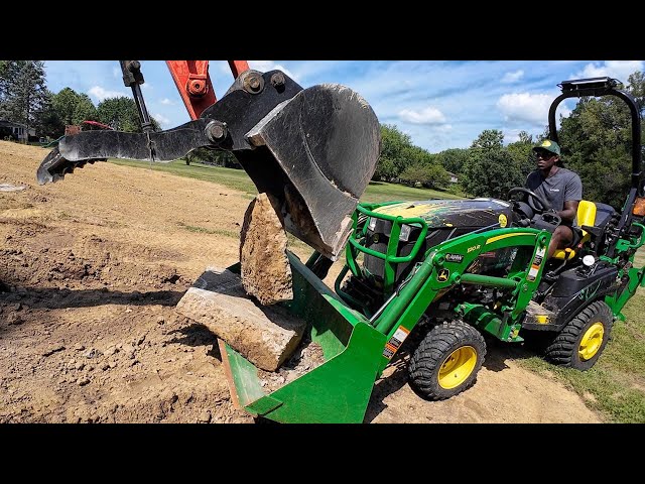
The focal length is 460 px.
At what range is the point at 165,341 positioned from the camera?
161 inches

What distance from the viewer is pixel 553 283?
184 inches

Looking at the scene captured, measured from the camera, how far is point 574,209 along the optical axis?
4.69 meters

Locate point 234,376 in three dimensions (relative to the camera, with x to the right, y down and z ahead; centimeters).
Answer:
(-61, 93, 316)

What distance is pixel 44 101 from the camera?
62.8 meters

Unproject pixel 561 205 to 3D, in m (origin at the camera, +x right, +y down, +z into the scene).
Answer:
(2.50, -0.38, 4.79)

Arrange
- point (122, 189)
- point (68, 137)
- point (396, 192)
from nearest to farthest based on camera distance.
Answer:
point (68, 137) → point (122, 189) → point (396, 192)

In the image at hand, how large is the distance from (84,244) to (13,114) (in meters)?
65.6

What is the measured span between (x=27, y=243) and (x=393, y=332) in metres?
4.96

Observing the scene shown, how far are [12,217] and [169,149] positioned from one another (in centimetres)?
559

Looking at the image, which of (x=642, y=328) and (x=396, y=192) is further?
(x=396, y=192)

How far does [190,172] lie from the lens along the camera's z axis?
27.0 metres

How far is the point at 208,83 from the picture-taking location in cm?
369

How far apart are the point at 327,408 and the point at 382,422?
730 mm

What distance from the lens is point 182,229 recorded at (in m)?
8.95

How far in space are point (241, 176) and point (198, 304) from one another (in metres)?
29.3

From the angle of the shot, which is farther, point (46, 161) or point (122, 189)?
point (122, 189)

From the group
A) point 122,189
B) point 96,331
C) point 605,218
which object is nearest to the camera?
point 96,331

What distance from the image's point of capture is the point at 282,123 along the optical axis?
2666 mm

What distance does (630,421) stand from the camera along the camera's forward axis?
397cm

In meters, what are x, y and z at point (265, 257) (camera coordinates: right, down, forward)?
(-0.41, 0.11, 3.28)

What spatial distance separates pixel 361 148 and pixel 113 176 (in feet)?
49.4

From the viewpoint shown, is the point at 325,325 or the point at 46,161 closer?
the point at 46,161
